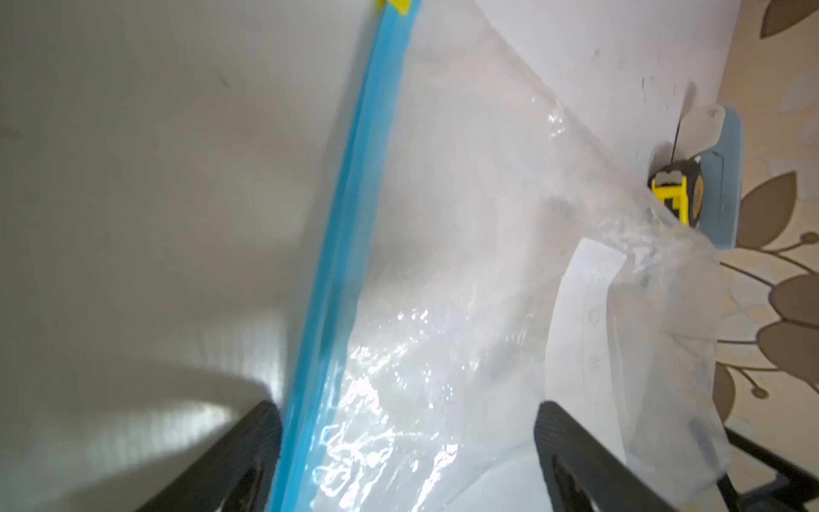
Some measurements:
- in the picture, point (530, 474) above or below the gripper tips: below
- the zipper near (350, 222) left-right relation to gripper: left
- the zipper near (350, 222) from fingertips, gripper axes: 1.9 cm to the left, then 5.2 cm up, then 3.4 cm forward
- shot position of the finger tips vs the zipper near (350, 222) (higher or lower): lower
